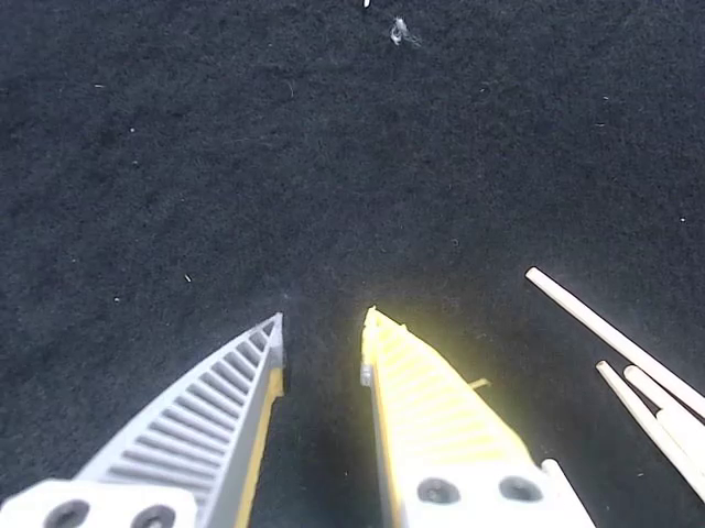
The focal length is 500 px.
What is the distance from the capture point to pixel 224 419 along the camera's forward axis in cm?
9.2

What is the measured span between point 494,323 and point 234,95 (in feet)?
0.399

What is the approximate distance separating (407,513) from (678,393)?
15.3 centimetres

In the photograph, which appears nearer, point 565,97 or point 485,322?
point 485,322

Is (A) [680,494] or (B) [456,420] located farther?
(A) [680,494]

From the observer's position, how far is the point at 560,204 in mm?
189

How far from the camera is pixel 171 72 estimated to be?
17.6cm

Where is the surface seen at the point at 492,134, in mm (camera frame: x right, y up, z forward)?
(58, 46, 190)

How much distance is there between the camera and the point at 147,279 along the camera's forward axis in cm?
16.1

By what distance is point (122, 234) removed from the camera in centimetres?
16.3

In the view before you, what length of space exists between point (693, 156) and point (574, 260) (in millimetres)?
72

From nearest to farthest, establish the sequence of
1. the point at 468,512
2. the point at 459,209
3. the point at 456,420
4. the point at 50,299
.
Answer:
the point at 468,512, the point at 456,420, the point at 50,299, the point at 459,209

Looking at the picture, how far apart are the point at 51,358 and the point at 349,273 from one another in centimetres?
9.6

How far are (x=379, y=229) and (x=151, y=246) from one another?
0.251ft

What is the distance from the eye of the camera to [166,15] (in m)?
0.180

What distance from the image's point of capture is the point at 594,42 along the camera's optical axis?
8.10 inches

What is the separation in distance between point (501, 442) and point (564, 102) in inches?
6.11

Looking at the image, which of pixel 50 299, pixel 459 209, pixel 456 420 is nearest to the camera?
pixel 456 420

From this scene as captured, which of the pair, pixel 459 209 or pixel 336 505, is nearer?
pixel 336 505

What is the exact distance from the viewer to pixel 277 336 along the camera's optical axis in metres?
0.123

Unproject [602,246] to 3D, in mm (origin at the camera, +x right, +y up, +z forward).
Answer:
(98, 4, 188)

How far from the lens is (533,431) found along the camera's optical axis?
169 mm

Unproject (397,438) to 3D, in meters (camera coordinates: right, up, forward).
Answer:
(0.010, -0.033, 0.092)
